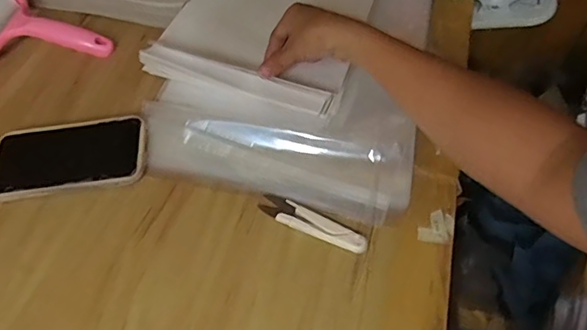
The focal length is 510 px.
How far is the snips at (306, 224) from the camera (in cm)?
45.9
